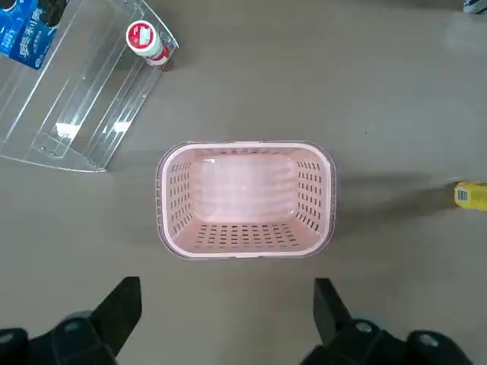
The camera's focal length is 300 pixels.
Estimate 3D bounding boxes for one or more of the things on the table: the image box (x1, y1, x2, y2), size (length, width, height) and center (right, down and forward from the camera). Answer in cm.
1. pink plastic basket: [157, 142, 336, 259]; [29.2, 19.6, 17.6]; [0.0, 2.4, 58.0] cm

